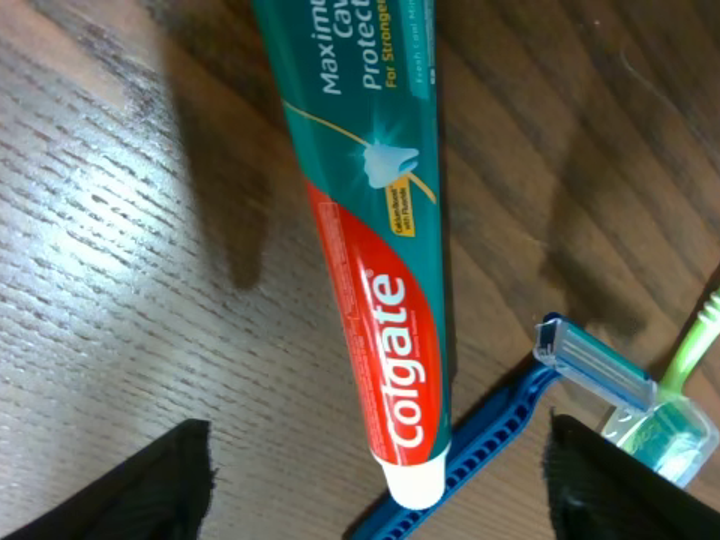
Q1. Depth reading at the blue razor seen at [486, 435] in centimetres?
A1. approximately 13.6 centimeters

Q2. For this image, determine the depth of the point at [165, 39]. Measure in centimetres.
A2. approximately 8.7 centimeters

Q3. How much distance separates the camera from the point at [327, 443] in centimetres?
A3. approximately 14.2 centimeters

